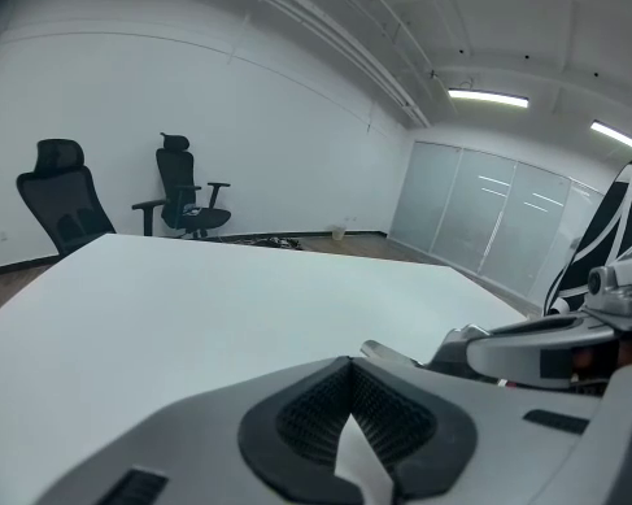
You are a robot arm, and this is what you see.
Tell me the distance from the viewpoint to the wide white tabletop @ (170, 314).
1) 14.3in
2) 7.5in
2
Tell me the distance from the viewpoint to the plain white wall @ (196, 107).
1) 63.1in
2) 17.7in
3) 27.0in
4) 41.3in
1
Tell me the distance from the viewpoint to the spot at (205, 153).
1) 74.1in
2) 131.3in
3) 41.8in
1
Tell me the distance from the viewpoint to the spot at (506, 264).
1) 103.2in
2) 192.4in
1
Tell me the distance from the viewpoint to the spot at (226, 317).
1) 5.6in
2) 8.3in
2
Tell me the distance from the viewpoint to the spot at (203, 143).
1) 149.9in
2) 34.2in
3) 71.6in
3
